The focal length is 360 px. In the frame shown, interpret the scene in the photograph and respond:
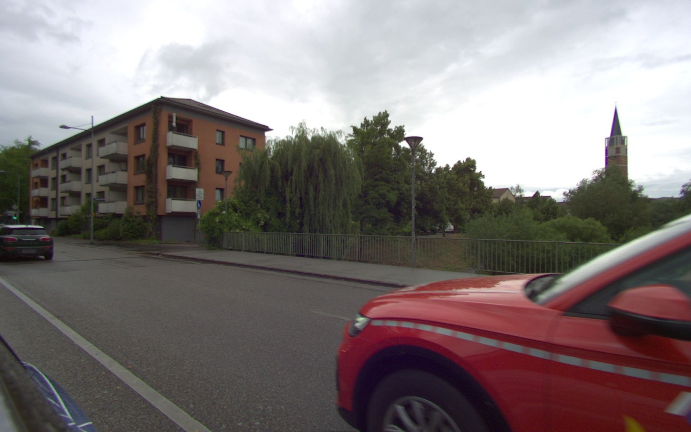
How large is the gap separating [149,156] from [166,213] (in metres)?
5.07

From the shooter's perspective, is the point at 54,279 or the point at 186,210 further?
the point at 186,210

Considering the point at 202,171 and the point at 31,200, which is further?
the point at 31,200

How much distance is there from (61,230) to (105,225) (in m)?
13.2

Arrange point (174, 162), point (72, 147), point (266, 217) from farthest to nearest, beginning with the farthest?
point (72, 147) > point (174, 162) > point (266, 217)

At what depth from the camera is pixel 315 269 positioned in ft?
39.7

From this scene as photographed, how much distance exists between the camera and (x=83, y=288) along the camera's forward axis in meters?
8.37

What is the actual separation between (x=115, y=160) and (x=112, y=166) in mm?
1521

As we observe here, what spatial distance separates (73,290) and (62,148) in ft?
166

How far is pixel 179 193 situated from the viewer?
32640mm

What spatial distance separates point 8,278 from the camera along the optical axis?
32.8ft

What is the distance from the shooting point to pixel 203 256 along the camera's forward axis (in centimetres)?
1684

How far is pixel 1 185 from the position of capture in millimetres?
66938

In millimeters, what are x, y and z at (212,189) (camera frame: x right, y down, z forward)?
(-12153, -2352, 34077)

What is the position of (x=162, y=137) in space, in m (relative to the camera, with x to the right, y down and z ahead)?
(-15.05, -6.38, 30.51)

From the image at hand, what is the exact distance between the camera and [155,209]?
3055cm

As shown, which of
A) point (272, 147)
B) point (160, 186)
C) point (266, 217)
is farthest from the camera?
point (160, 186)

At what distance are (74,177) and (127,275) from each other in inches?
1665

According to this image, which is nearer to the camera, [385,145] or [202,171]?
[385,145]

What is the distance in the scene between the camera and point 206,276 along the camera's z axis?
1084cm

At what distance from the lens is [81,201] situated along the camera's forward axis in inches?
1741

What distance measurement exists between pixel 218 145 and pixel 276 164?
49.0 ft

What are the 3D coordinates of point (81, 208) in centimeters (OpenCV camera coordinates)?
(-2612, -65, 3627)
